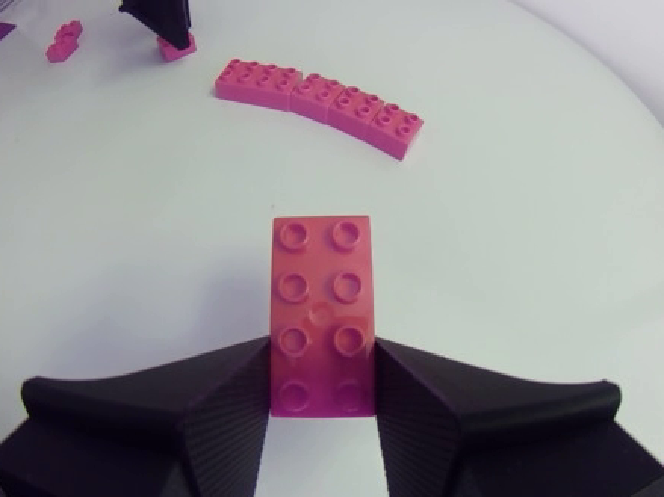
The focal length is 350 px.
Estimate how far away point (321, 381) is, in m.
0.102
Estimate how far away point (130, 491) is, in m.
0.033
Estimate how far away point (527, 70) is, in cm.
32.2
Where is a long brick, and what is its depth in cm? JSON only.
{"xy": [324, 314], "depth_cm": 10.7}
